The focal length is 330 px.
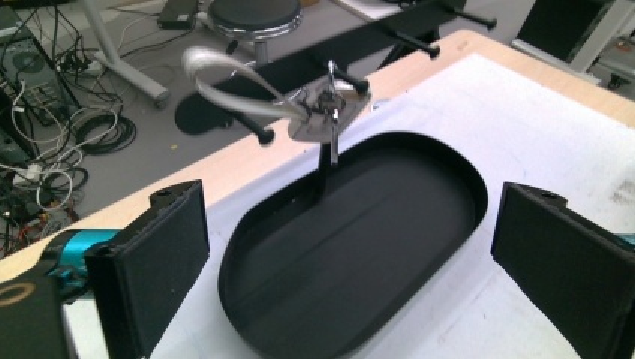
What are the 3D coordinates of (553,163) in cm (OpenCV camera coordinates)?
(30.2, -2.0, 41.3)

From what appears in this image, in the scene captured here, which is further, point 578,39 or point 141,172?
point 578,39

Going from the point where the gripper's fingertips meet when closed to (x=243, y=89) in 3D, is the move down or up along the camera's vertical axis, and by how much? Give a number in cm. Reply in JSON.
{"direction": "up", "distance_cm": 5.6}

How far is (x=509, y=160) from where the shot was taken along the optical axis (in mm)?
412

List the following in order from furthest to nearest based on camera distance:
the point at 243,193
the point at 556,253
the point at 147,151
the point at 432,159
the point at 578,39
the point at 578,39, the point at 147,151, the point at 432,159, the point at 243,193, the point at 556,253

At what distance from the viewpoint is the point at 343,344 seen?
265 mm

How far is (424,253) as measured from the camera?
32.1 cm

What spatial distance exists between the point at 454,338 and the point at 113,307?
28.5cm

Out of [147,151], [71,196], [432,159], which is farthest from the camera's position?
[147,151]

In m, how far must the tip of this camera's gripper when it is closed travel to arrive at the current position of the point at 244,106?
0.086

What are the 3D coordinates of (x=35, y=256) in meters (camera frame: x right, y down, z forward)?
(-0.279, 0.076, 0.319)

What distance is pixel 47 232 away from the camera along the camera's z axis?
989mm

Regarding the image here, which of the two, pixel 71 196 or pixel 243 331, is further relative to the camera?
pixel 71 196

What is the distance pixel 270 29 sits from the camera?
1.013 metres

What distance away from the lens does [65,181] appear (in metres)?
1.111

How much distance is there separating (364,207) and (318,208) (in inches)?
1.99

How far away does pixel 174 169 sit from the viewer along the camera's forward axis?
1.172m

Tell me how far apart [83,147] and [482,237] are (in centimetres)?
139.0

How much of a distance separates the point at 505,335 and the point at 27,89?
160.2cm

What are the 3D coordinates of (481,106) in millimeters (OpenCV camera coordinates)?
(244, -108, 482)

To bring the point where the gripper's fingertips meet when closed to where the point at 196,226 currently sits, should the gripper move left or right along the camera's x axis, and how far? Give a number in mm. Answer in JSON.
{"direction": "left", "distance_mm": 43}

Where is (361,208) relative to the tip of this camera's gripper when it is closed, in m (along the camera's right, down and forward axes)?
(0.038, 0.024, 0.238)

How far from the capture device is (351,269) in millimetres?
307

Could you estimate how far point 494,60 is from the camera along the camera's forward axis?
2.001 feet

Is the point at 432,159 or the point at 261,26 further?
the point at 261,26

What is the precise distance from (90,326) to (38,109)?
138.3 centimetres

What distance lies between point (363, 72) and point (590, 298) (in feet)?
5.567
